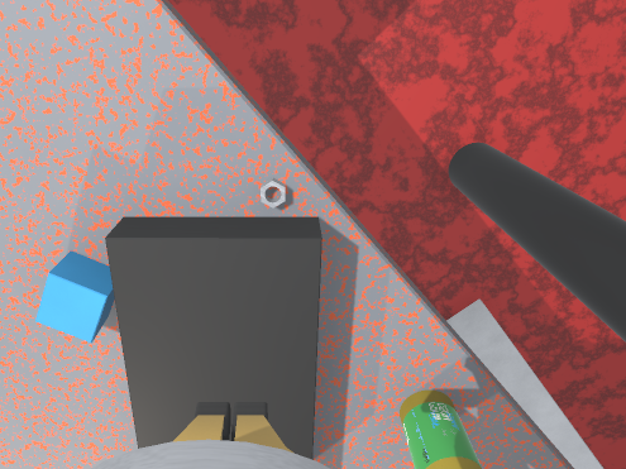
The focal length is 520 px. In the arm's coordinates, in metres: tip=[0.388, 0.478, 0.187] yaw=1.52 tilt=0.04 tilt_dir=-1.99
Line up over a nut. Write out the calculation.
Nut: at (268, 200)
Going straight down, the gripper lands at: (262, 201)
Error right in the image ~ 0.004 m
Error up in the image ~ 0.000 m
Image right, in the arm's axes = (cos(yaw), sin(yaw)) = (cos(1.52), sin(1.52)) = (0.051, 0.999)
Image up, in the arm's axes = (-sin(yaw), cos(yaw)) = (-0.999, 0.051)
Move = error right * image right + error up * image up = 0.004 * (0.051, 0.999) + 0.000 * (-0.999, 0.051) = (0.000, 0.004) m
Goal = tip + move = (0.388, 0.478) + (0.000, 0.004) = (0.388, 0.482) m
Distance to move = sqrt(0.000**2 + 0.004**2) = 0.004 m
Lined up already (within 0.02 m)? 0.004 < 0.02, so yes
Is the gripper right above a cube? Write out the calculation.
Cube: at (77, 297)
Going straight down, the gripper lands at: (262, 201)
Error right in the image ~ -0.123 m
Error up in the image ~ -0.056 m
Image right, in the arm's axes = (cos(yaw), sin(yaw)) = (cos(1.52), sin(1.52)) = (0.051, 0.999)
Image up, in the arm's axes = (-sin(yaw), cos(yaw)) = (-0.999, 0.051)
Move = error right * image right + error up * image up = -0.123 * (0.051, 0.999) + (-0.056) * (-0.999, 0.051) = (0.050, -0.126) m
Goal = tip + move = (0.388, 0.478) + (0.050, -0.126) = (0.438, 0.352) m
Distance to move = sqrt(0.050**2 + (-0.126)**2) = 0.136 m
Lined up (within 0.02 m)? 0.136 >= 0.02, so no
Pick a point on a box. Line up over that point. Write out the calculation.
Box: at (219, 319)
Going straight down, the gripper lands at: (262, 201)
Error right in the image ~ -0.028 m
Error up in the image ~ -0.071 m
Image right, in the arm's axes = (cos(yaw), sin(yaw)) = (cos(1.52), sin(1.52)) = (0.051, 0.999)
Image up, in the arm's axes = (-sin(yaw), cos(yaw)) = (-0.999, 0.051)
Move = error right * image right + error up * image up = -0.028 * (0.051, 0.999) + (-0.071) * (-0.999, 0.051) = (0.070, -0.032) m
Goal = tip + move = (0.388, 0.478) + (0.070, -0.032) = (0.458, 0.446) m
Distance to move = sqrt(0.070**2 + (-0.032)**2) = 0.077 m
Lined up already (within 0.02 m)? 0.077 >= 0.02, so no
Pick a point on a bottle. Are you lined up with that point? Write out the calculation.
Bottle: at (445, 463)
Going straight down, the gripper lands at: (262, 201)
Error right in the image ~ 0.123 m
Error up in the image ~ -0.159 m
Image right, in the arm's axes = (cos(yaw), sin(yaw)) = (cos(1.52), sin(1.52)) = (0.051, 0.999)
Image up, in the arm's axes = (-sin(yaw), cos(yaw)) = (-0.999, 0.051)
Move = error right * image right + error up * image up = 0.123 * (0.051, 0.999) + (-0.159) * (-0.999, 0.051) = (0.165, 0.115) m
Goal = tip + move = (0.388, 0.478) + (0.165, 0.115) = (0.553, 0.593) m
Distance to move = sqrt(0.165**2 + 0.115**2) = 0.201 m
Lined up (within 0.02 m)? 0.201 >= 0.02, so no
